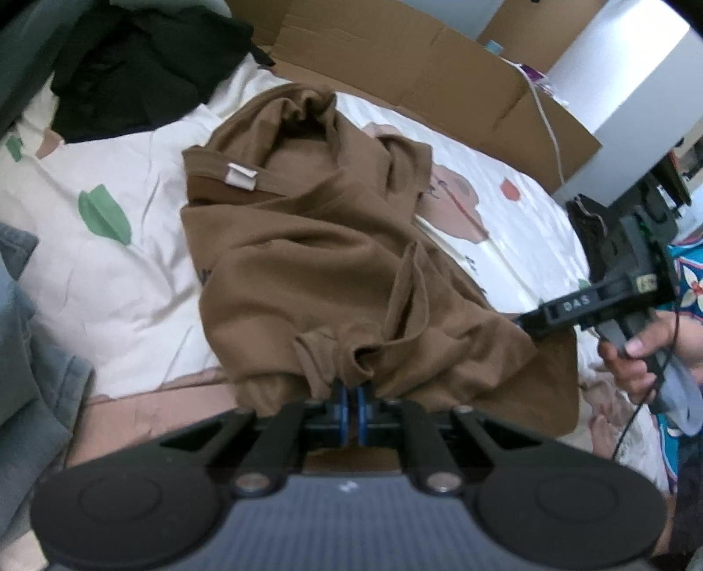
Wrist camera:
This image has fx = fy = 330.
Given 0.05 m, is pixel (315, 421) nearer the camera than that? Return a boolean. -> false
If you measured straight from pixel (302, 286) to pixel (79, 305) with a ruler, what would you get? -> 0.161 m
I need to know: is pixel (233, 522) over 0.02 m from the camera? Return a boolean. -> true
